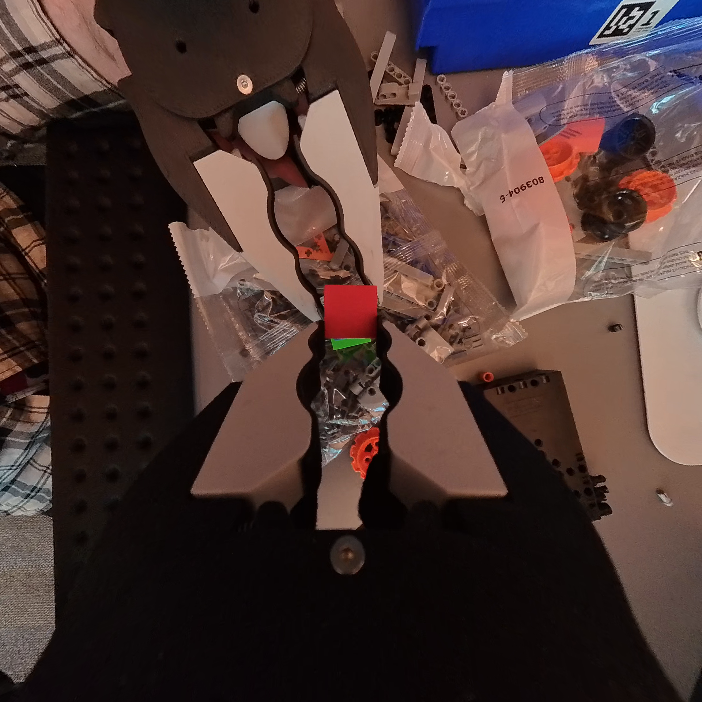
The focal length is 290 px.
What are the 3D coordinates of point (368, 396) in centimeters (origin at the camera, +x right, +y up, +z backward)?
(1.2, -3.2, -20.8)

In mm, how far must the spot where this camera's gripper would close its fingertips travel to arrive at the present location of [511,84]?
224

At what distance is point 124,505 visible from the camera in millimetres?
60

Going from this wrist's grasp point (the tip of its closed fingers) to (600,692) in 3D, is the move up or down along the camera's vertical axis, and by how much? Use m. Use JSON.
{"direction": "down", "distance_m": 0.058}

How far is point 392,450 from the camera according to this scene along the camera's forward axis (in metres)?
0.072

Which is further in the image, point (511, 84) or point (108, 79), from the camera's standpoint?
point (511, 84)

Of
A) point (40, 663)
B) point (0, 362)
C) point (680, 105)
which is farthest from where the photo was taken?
point (0, 362)

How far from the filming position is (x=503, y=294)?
0.231 metres

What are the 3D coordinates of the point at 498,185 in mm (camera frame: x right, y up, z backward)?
(104, 116, -207)

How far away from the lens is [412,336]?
0.203 metres

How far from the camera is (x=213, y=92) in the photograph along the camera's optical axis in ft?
0.380

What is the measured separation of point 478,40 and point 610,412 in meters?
0.291

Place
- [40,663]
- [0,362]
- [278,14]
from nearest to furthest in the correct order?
[40,663] → [278,14] → [0,362]

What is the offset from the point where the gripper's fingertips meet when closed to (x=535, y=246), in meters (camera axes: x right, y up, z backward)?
(0.123, 0.055, -0.045)

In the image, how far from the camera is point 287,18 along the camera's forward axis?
0.110 metres

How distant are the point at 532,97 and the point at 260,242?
0.235m

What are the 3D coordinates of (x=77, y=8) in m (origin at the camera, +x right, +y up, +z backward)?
(-0.146, 0.183, -0.158)

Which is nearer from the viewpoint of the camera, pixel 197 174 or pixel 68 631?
pixel 68 631

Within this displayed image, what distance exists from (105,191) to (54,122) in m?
0.066

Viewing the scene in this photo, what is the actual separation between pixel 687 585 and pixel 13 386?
59.6 cm

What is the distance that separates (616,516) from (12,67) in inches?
20.04

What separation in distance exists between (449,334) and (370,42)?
0.803 ft

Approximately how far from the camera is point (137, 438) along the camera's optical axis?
21.0 centimetres

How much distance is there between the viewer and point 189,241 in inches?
7.68

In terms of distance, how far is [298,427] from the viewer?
0.256 feet

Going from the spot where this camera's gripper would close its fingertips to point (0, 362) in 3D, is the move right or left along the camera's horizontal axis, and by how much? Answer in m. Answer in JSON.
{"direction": "left", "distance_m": 0.307}

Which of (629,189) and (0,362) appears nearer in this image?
(629,189)
